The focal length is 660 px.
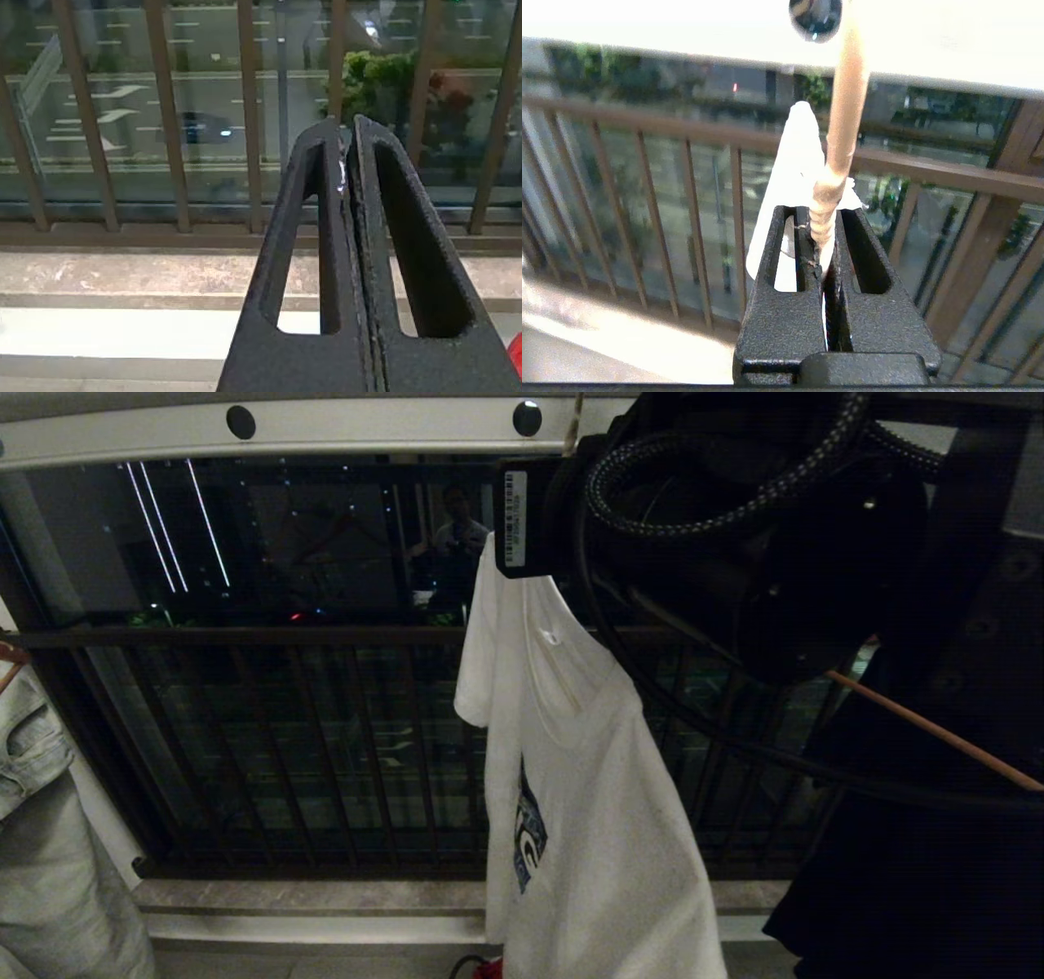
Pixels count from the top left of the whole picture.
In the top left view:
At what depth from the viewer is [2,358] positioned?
140.0 cm

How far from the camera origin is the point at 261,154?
1.14 m

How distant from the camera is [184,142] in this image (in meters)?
1.14

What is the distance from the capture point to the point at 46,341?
1.34 metres

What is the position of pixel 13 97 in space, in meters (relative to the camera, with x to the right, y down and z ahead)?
(-0.409, -0.165, 1.106)

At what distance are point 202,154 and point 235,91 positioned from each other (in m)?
0.14

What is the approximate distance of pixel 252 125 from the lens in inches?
43.06

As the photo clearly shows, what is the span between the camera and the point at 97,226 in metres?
1.27

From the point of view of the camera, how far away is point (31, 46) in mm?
1038

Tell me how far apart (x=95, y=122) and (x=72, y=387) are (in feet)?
1.97

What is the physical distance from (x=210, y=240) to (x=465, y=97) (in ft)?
1.71

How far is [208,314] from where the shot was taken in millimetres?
1244

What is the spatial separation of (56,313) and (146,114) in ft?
1.47

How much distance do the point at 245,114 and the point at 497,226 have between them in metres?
0.50

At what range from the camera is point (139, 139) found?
3.758 ft

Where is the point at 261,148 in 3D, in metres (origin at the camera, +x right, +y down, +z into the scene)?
(0.003, -0.083, 1.133)

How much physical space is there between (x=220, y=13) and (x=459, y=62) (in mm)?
372

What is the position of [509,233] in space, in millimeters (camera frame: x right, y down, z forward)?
(445, 67, 1164)
